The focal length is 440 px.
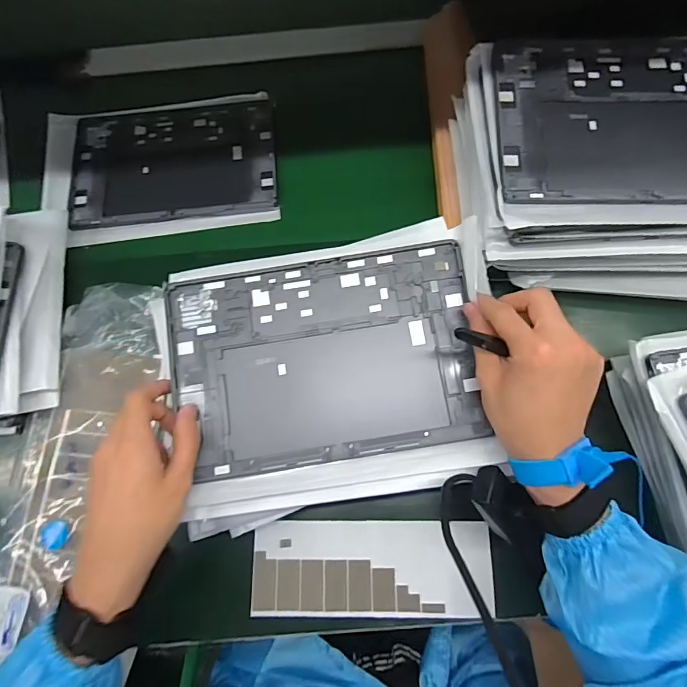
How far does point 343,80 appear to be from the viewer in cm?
59.8

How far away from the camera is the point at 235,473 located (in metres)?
0.35

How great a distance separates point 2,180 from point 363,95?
472 mm

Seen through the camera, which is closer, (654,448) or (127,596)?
(127,596)

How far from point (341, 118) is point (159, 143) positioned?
236mm

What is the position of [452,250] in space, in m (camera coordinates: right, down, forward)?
(0.094, -0.080, 0.379)

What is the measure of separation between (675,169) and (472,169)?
0.18 meters

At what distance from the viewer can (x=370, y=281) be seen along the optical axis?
1.248ft

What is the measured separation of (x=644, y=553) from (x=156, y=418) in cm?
37.9

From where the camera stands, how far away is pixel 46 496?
42.6 cm

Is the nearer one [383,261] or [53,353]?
[383,261]

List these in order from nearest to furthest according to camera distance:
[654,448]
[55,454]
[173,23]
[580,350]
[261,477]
[580,350] → [261,477] → [654,448] → [55,454] → [173,23]

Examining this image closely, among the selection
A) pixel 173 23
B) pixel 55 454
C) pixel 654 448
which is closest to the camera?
pixel 654 448

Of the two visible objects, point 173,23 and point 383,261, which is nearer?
point 383,261

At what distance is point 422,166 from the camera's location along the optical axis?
53.6 cm

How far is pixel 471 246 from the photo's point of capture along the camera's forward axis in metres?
0.36

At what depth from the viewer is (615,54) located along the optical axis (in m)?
0.42

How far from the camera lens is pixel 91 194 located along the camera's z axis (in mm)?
542

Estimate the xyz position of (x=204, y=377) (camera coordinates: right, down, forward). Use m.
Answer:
(-0.115, 0.028, 0.365)

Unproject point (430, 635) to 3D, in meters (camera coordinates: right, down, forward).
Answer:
(0.101, 0.337, 0.508)

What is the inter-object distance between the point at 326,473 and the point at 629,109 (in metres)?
0.43

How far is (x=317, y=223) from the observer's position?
0.53 m

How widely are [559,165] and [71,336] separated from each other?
1.673 ft
